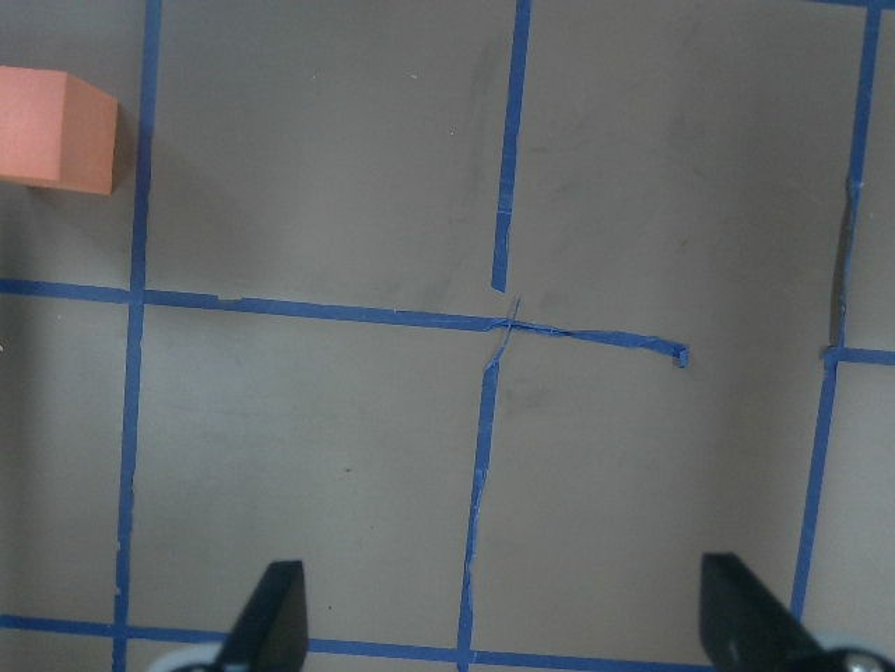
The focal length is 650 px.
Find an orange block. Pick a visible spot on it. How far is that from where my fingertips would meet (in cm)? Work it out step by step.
Where the fingertips would meet: pixel (498, 571), depth ≈ 16.0 cm
Orange block: pixel (58, 119), depth ≈ 37.3 cm
Forward = object depth - fingertip depth = 37.3 - 16.0 = 21.3 cm
Right of the fingertips ≈ -23.8 cm
Down from the fingertips ≈ -18.4 cm
Straight-line distance = sqrt(forward^2 + right^2 + down^2) = sqrt(21.3^2 + (-23.8)^2 + (-18.4)^2) = 36.9 cm
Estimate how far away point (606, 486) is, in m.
0.462
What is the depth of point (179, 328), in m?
0.445
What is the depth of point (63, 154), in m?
0.378
